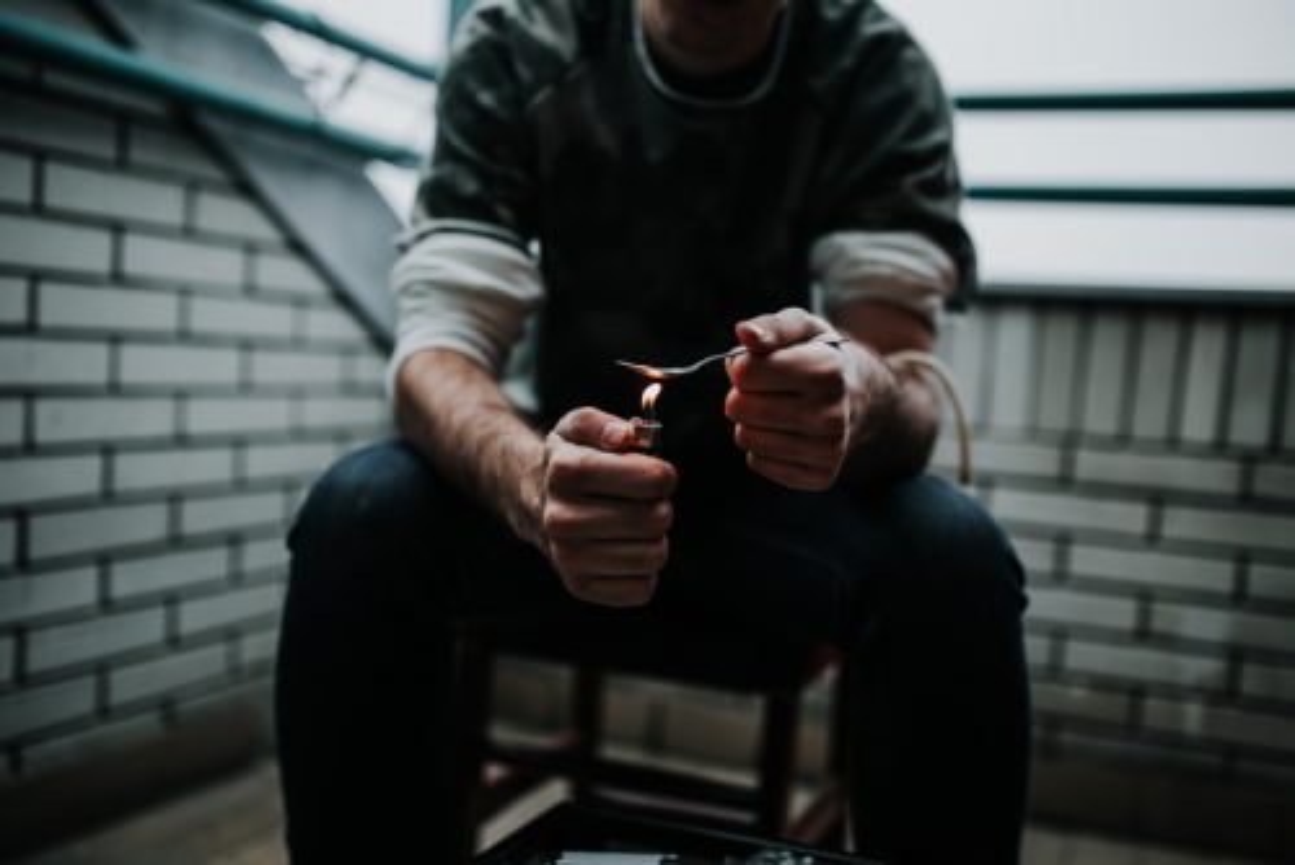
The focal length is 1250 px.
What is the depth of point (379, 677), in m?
0.90
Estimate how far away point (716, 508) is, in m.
0.98
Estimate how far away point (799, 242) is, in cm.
109.6
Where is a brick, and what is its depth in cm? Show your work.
Pixel: (1153, 568)
Edges: (1070, 558), (1231, 578)
Apparent size = sqrt((1231 - 1070)**2 + (578 - 558)**2) = 162 px
Actual size ~ 19.8 cm
Depth = focal length * actual size / apparent size = 1250 * 19.8 / 162 = 152.8 cm
